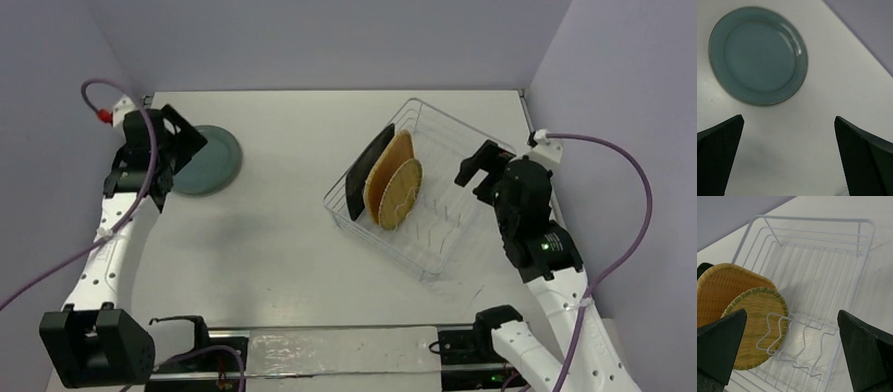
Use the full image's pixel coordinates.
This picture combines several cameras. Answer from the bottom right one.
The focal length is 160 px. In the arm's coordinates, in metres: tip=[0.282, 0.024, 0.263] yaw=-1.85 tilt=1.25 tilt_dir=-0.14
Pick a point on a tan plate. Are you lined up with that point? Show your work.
Tan plate: pixel (720, 291)
Where the gripper would land, going straight down: (838, 335)
Offset right in the picture ≈ -0.177 m
Offset up in the picture ≈ 0.068 m
Picture right, in the arm's axes = (cos(yaw), sin(yaw)) = (cos(-1.85), sin(-1.85)) = (-0.276, -0.961)
Picture up, in the arm's axes = (-sin(yaw), cos(yaw)) = (0.961, -0.276)
Move = offset right · picture right + offset up · picture up = -0.177 · (-0.276, -0.961) + 0.068 · (0.961, -0.276) = (0.114, 0.151) m
Goal = tip + move = (0.282, 0.024) + (0.114, 0.151) = (0.396, 0.175) m
Length of the move = √(0.114² + 0.151²) = 0.189 m
Lined up (within 0.02 m)? 0.189 ≥ 0.02, so no
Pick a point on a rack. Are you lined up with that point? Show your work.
Rack: pixel (826, 277)
Where the gripper would land, going straight down: (838, 335)
Offset right in the picture ≈ -0.017 m
Offset up in the picture ≈ 0.145 m
Picture right, in the arm's axes = (cos(yaw), sin(yaw)) = (cos(-1.85), sin(-1.85)) = (-0.276, -0.961)
Picture up, in the arm's axes = (-sin(yaw), cos(yaw)) = (0.961, -0.276)
Move = offset right · picture right + offset up · picture up = -0.017 · (-0.276, -0.961) + 0.145 · (0.961, -0.276) = (0.144, -0.024) m
Goal = tip + move = (0.282, 0.024) + (0.144, -0.024) = (0.426, 0.000) m
Length of the move = √(0.144² + (-0.024)²) = 0.146 m
Lined up (within 0.02 m)? 0.146 ≥ 0.02, so no
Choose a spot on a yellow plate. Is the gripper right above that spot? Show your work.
Yellow plate: pixel (755, 318)
Where the gripper would land, going straight down: (838, 335)
Offset right in the picture ≈ -0.149 m
Offset up in the picture ≈ 0.029 m
Picture right, in the arm's axes = (cos(yaw), sin(yaw)) = (cos(-1.85), sin(-1.85)) = (-0.276, -0.961)
Picture up, in the arm's axes = (-sin(yaw), cos(yaw)) = (0.961, -0.276)
Move = offset right · picture right + offset up · picture up = -0.149 · (-0.276, -0.961) + 0.029 · (0.961, -0.276) = (0.069, 0.135) m
Goal = tip + move = (0.282, 0.024) + (0.069, 0.135) = (0.351, 0.159) m
Length of the move = √(0.069² + 0.135²) = 0.152 m
Lined up (within 0.02 m)? 0.152 ≥ 0.02, so no
